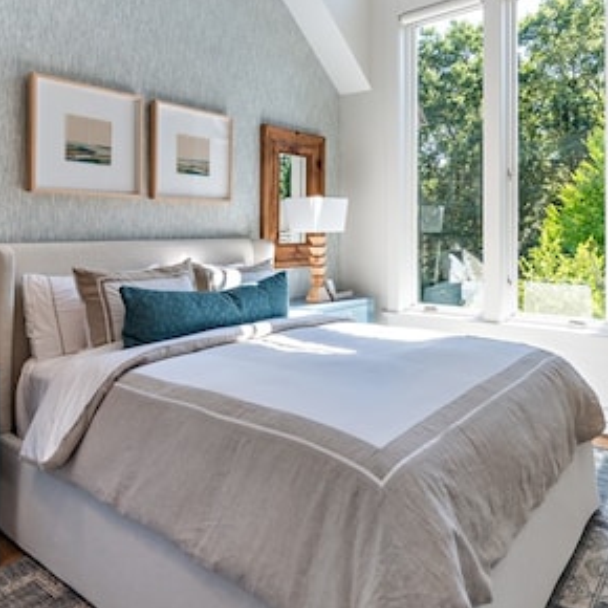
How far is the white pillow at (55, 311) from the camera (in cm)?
231.6
